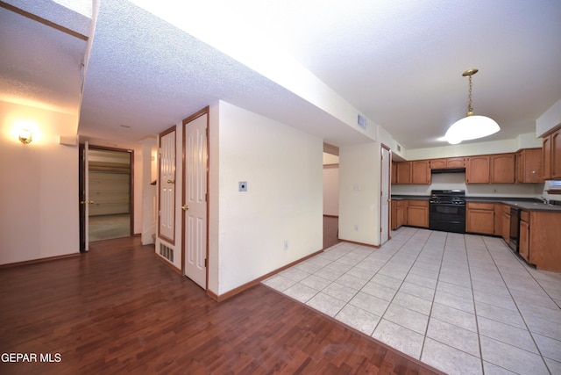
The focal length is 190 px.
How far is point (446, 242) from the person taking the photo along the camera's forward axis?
14.6ft

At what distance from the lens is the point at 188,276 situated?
8.82 feet

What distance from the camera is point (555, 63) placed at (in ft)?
6.61

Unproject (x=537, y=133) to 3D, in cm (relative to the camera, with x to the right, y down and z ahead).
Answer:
(485, -101, 366)

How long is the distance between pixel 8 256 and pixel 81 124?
7.70ft

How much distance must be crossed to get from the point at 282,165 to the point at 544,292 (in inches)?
140

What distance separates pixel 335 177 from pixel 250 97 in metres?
6.77

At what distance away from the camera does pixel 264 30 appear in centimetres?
158

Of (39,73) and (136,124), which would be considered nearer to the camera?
(39,73)

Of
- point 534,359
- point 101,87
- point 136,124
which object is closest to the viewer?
point 534,359

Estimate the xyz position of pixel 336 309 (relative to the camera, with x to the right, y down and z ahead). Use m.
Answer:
(0.58, 1.27, 2.02)

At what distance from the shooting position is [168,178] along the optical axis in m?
3.31

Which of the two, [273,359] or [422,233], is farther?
[422,233]

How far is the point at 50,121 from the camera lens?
3361 millimetres

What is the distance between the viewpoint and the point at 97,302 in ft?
6.99

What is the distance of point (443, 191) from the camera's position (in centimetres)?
584

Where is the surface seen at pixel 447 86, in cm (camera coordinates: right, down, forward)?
(211, -127, 245)

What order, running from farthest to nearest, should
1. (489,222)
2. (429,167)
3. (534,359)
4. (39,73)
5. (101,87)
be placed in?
(429,167)
(489,222)
(39,73)
(101,87)
(534,359)

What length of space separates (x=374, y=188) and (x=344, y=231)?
1.21 m

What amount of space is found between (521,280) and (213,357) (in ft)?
13.0

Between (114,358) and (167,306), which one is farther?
(167,306)

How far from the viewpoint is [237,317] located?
1906 millimetres

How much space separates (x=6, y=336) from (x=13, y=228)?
95.9 inches
